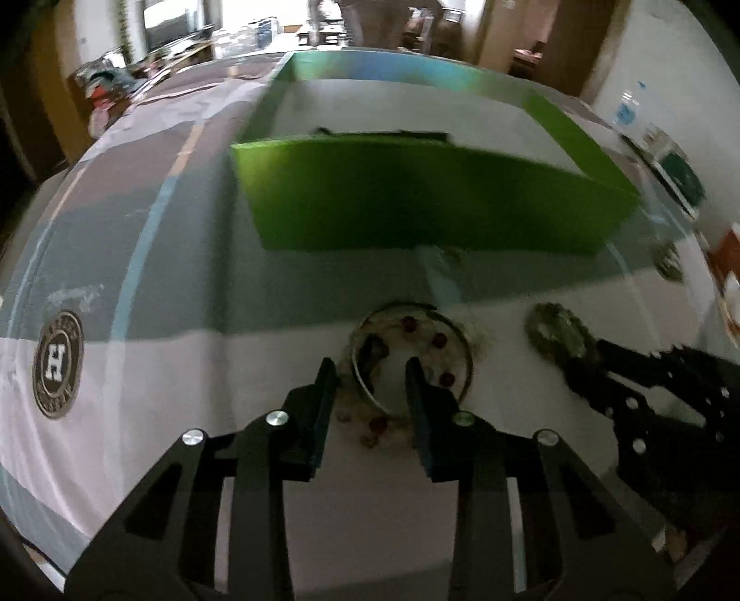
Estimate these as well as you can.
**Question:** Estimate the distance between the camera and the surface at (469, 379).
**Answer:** roughly 130 mm

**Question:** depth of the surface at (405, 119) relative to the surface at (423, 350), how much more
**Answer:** roughly 100 mm

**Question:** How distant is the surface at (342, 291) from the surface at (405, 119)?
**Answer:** roughly 193 mm

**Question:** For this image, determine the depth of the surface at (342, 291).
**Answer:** roughly 153 mm

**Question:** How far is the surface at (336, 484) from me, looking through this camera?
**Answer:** roughly 103 mm

